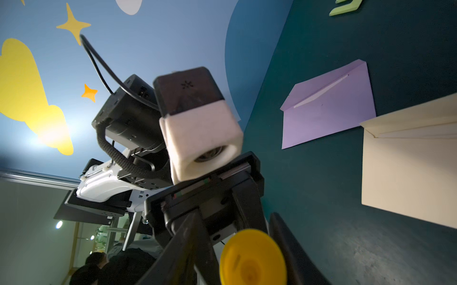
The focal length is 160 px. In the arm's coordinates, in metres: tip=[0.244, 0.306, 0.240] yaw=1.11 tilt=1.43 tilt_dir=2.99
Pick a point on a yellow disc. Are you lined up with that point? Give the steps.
Yellow disc: pixel (253, 264)
Going straight down, the gripper lands at: (440, 259)
Gap right in the image ≈ 0.020 m (measured in the arm's xy plane; from this camera angle, the point appears left of the landing spot)
Gap up in the image ≈ -0.019 m
Image right, in the arm's axes = (cos(yaw), sin(yaw)) = (cos(1.11), sin(1.11)) = (0.445, 0.896)
Image up, in the arm's axes = (-sin(yaw), cos(yaw)) = (-0.896, 0.445)
Move = gap right · image right + gap up · image up = 0.020 · (0.445, 0.896) + (-0.019) · (-0.896, 0.445) = (0.026, 0.009) m
New position = tip + move = (0.244, 0.306) + (0.026, 0.009) = (0.270, 0.315) m
Length of the move = √(0.026² + 0.009²) = 0.028 m
Lined up (within 0.02 m)? 0.028 ≥ 0.02, so no
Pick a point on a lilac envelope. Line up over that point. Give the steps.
Lilac envelope: pixel (329, 103)
Going straight down, the gripper lands at: (440, 259)
Gap right in the image ≈ -0.003 m
Gap up in the image ≈ 0.249 m
Image right, in the arm's axes = (cos(yaw), sin(yaw)) = (cos(1.11), sin(1.11)) = (0.445, 0.896)
Image up, in the arm's axes = (-sin(yaw), cos(yaw)) = (-0.896, 0.445)
Move = gap right · image right + gap up · image up = -0.003 · (0.445, 0.896) + 0.249 · (-0.896, 0.445) = (-0.224, 0.108) m
New position = tip + move = (0.244, 0.306) + (-0.224, 0.108) = (0.020, 0.414) m
Length of the move = √((-0.224)² + 0.108²) = 0.249 m
Lined up to begin with (within 0.02 m)? 0.249 ≥ 0.02, so no
